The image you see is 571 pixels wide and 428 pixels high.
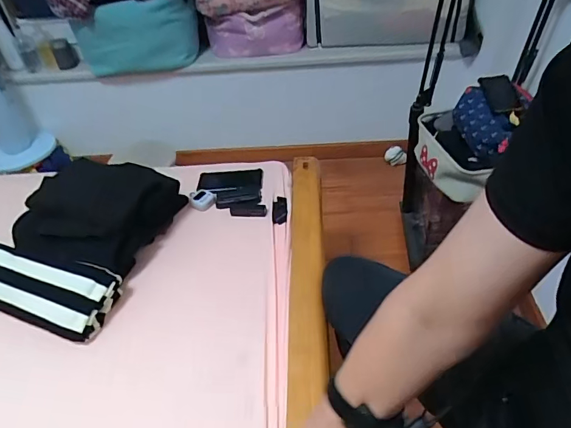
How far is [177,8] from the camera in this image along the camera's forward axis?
146.4 centimetres

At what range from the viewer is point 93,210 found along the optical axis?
890 mm

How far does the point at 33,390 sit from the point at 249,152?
1435 mm

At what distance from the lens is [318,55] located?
1657 mm

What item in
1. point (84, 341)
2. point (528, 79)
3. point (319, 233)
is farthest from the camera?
point (528, 79)

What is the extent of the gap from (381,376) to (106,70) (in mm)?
1729

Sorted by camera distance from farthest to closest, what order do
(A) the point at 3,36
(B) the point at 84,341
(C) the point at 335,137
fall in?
(C) the point at 335,137
(A) the point at 3,36
(B) the point at 84,341

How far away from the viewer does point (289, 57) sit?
1701 millimetres

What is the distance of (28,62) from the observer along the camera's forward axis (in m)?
1.679

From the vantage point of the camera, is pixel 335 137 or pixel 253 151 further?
pixel 335 137

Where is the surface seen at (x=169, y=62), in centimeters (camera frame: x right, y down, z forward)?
(-46.7, -61.2, 170.7)

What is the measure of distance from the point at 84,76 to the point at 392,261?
1.445 metres

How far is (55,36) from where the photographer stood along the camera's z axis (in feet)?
5.582

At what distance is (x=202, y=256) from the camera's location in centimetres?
95.3

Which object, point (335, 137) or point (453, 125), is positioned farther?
point (335, 137)

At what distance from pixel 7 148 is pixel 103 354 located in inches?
56.83

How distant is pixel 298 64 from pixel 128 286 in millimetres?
1179

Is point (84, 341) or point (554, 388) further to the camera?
point (84, 341)

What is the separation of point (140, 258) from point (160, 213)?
0.397ft

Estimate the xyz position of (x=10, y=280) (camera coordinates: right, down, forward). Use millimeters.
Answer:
(-531, 128, 814)

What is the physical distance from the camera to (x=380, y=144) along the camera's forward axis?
1929mm

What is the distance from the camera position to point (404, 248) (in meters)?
1.527

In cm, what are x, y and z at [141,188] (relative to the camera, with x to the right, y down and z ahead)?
(-33.2, -6.0, 97.1)
